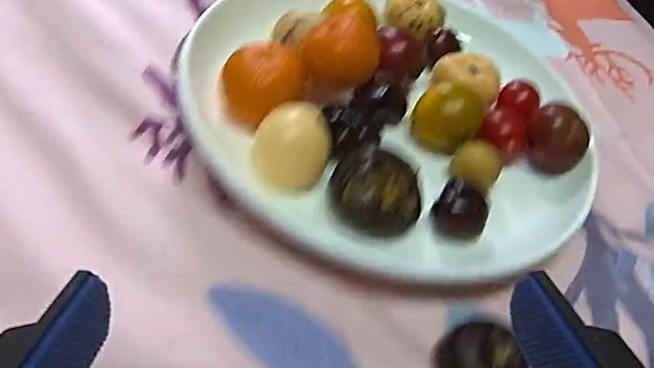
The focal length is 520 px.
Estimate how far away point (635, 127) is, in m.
0.359
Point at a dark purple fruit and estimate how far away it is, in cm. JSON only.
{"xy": [479, 362], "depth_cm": 19.4}
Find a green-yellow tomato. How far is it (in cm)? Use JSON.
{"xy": [445, 117], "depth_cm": 28.3}
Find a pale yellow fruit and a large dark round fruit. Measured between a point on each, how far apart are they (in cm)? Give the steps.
Pale yellow fruit: at (292, 147), depth ≈ 24.5 cm
Large dark round fruit: at (376, 193), depth ≈ 23.5 cm
Offset in the image plane ≈ 4.4 cm
Depth offset = 24.5 - 23.5 = 1.0 cm
Total distance = √(offset in the image plane² + depth offset²) = √(4.4² + 1.0²) = 4.5 cm
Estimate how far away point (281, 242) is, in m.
0.241
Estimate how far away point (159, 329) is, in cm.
20.1
